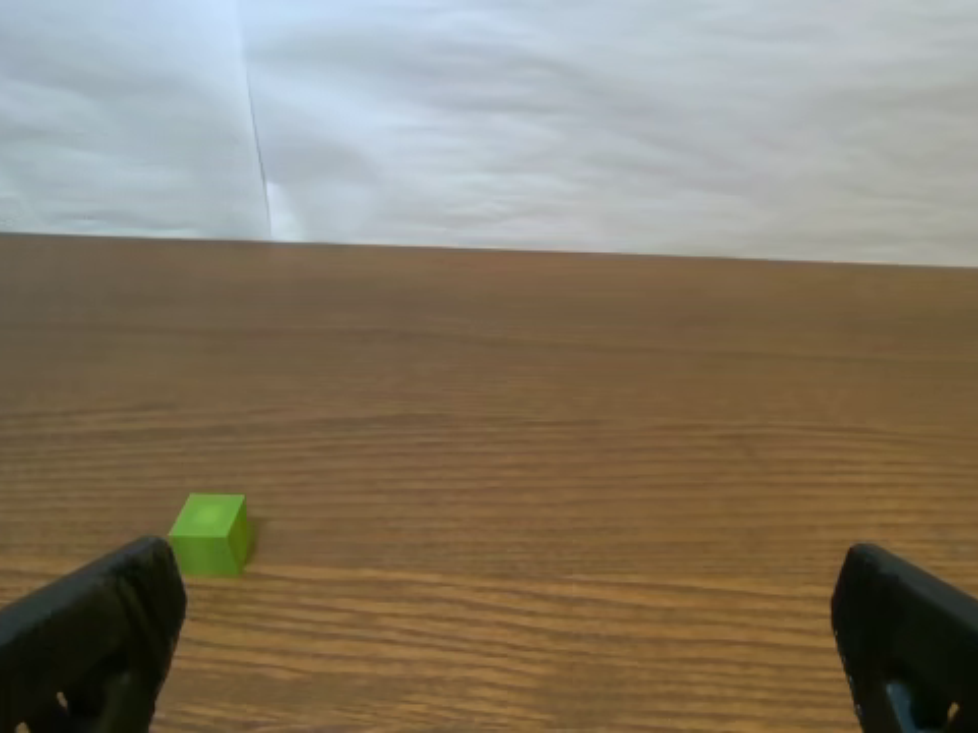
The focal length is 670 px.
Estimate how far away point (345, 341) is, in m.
0.485
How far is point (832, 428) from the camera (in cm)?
41.3
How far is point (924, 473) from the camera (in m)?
0.380
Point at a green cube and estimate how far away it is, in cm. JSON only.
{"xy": [210, 530], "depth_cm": 29.7}
